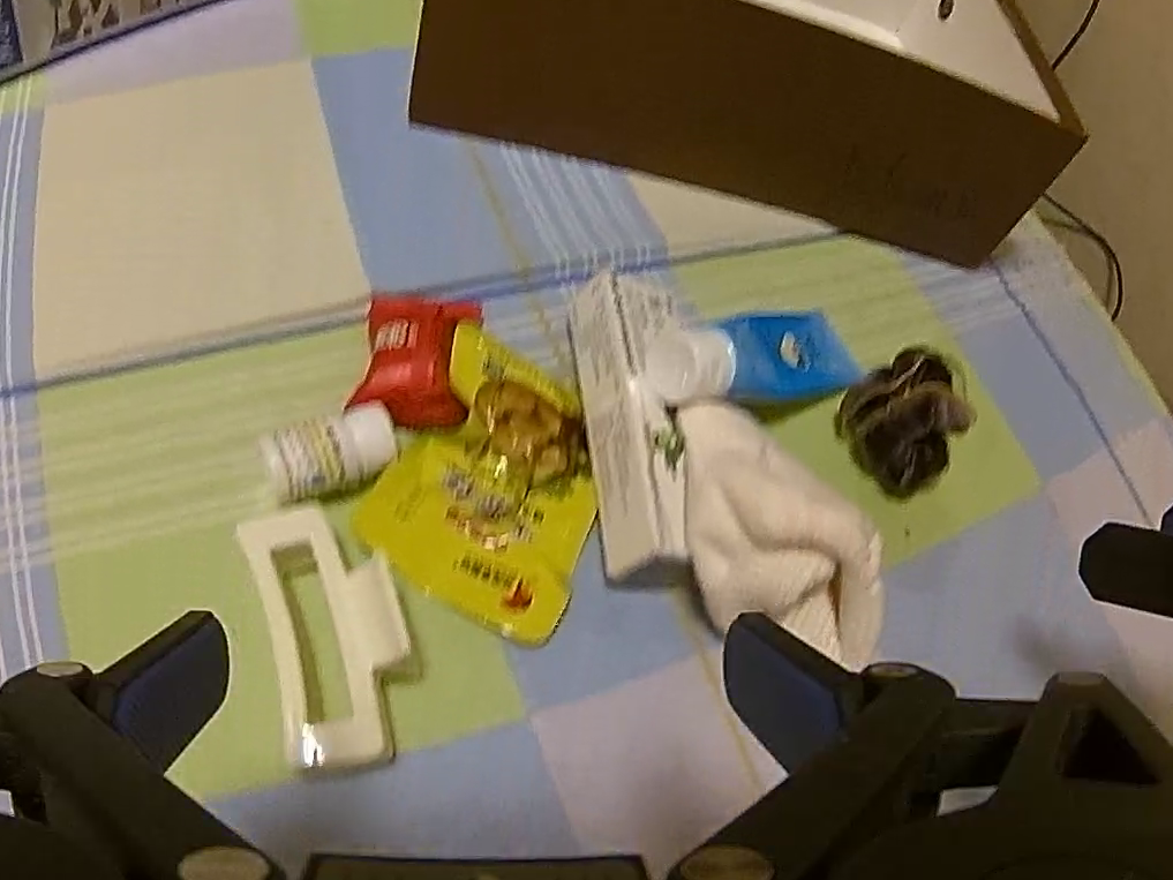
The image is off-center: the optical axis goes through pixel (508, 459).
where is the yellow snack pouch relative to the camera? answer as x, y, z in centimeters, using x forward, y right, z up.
31.3, 0.3, -3.4
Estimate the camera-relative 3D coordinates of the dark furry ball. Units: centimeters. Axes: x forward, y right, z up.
32.9, 17.6, 0.0
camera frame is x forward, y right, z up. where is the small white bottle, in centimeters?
30.0, -5.3, -1.1
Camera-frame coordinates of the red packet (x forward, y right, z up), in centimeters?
32.7, -2.6, 2.2
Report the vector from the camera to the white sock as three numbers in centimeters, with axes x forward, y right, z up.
27.3, 9.9, -4.2
